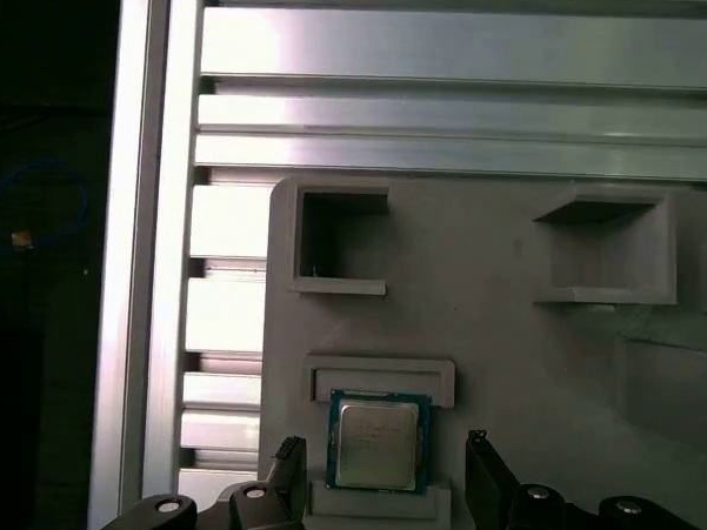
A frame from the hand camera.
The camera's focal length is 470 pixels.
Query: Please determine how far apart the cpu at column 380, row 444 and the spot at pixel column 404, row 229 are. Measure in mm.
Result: About 84 millimeters, straight-line.
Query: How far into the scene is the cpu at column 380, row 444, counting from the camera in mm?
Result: The cpu at column 380, row 444 sits about 171 millimeters away.
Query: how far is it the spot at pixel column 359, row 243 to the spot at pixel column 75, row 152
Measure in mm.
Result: Roughly 1167 millimeters in a straight line.
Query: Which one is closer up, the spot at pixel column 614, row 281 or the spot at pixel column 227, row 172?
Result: The spot at pixel column 614, row 281, it seems.
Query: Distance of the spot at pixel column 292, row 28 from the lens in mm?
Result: That's 206 millimeters.
